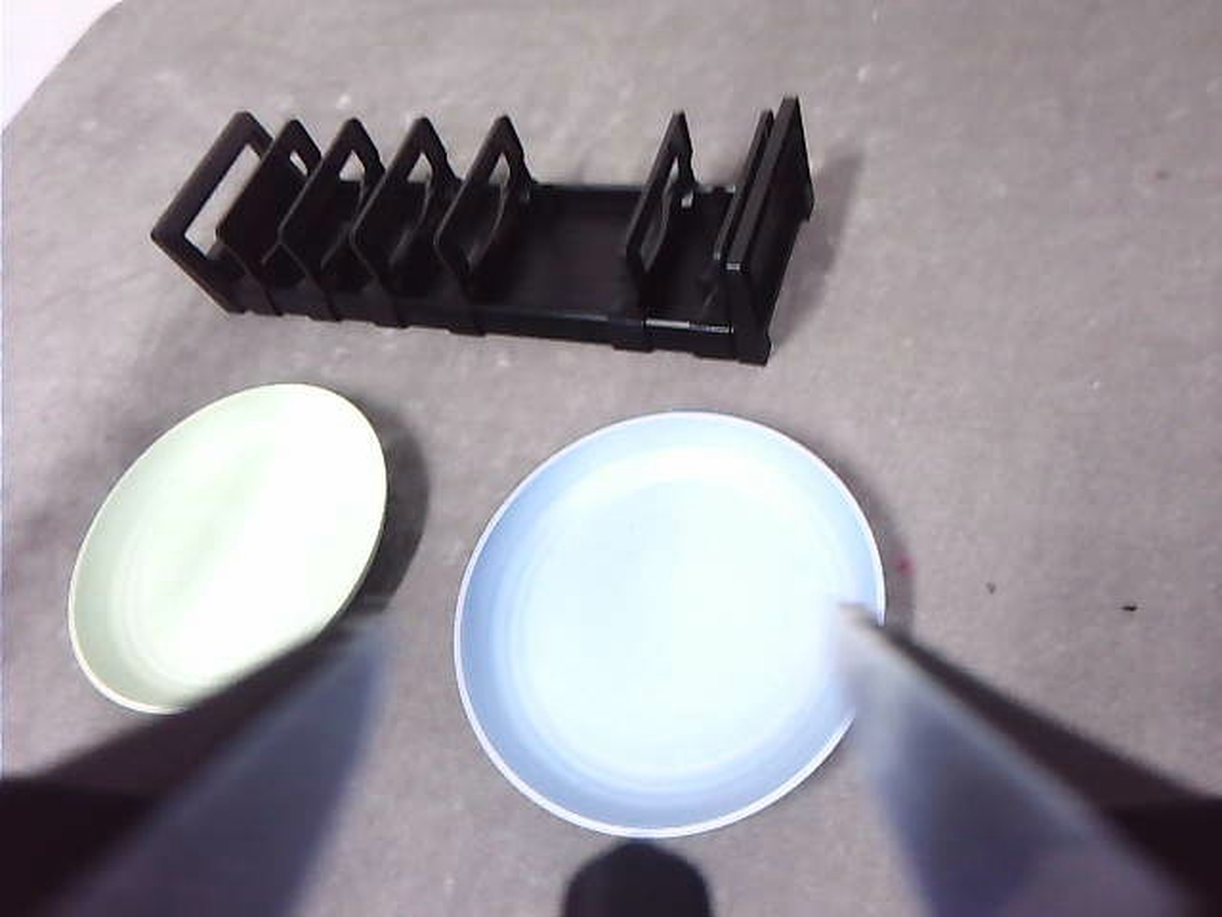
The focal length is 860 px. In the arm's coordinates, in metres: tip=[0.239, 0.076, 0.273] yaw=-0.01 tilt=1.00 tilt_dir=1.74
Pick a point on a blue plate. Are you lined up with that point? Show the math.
Blue plate: pixel (671, 616)
Going straight down, the gripper lands at: (792, 886)
Offset right in the image ≈ -0.044 m
Offset up in the image ≈ 0.116 m
Image right, in the arm's axes = (cos(yaw), sin(yaw)) = (cos(-0.01), sin(-0.01)) = (1.000, -0.010)
Image up, in the arm's axes = (-sin(yaw), cos(yaw)) = (0.010, 1.000)
Move = offset right × image right + offset up × image up = -0.044 × (1.000, -0.010) + 0.116 × (0.010, 1.000) = (-0.043, 0.116) m
New position = tip + move = (0.239, 0.076) + (-0.043, 0.116) = (0.196, 0.192) m
Length of the move = √((-0.043)² + 0.116²) = 0.124 m
Lined up (within 0.02 m)? 0.124 ≥ 0.02, so no
